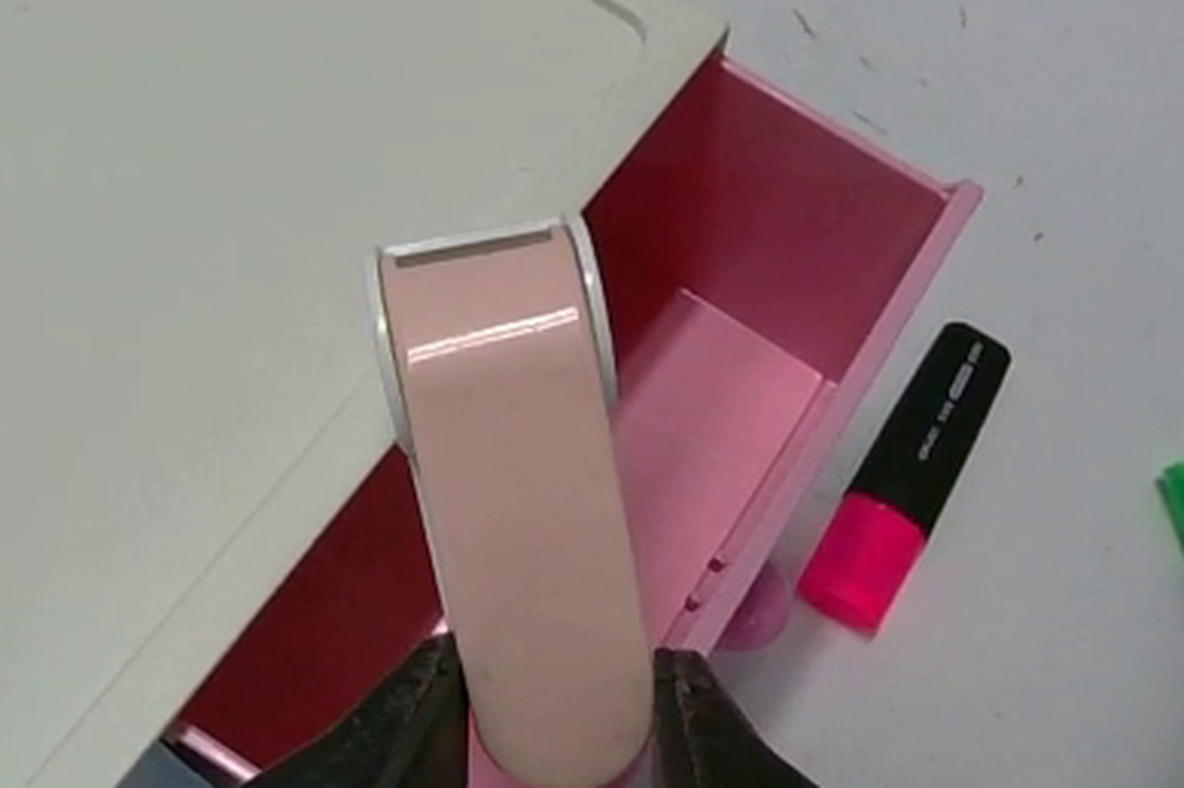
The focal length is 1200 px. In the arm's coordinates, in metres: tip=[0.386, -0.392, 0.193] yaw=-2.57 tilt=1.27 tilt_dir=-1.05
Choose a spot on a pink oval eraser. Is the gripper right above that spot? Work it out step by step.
Pink oval eraser: pixel (521, 515)
Where the gripper would land: (561, 675)
Error right in the image ≈ -0.006 m
Error up in the image ≈ 0.013 m
Image right, in the arm's axes = (cos(yaw), sin(yaw)) = (cos(-2.57), sin(-2.57)) = (-0.841, -0.541)
Image up, in the arm's axes = (-sin(yaw), cos(yaw)) = (0.541, -0.841)
Move = error right * image right + error up * image up = -0.006 * (-0.841, -0.541) + 0.013 * (0.541, -0.841) = (0.012, -0.008) m
New position = tip + move = (0.386, -0.392) + (0.012, -0.008) = (0.398, -0.400) m
Distance to move = sqrt(0.012^2 + (-0.008)^2) = 0.014 m
Lined up (within 0.02 m)? 0.014 < 0.02, so yes
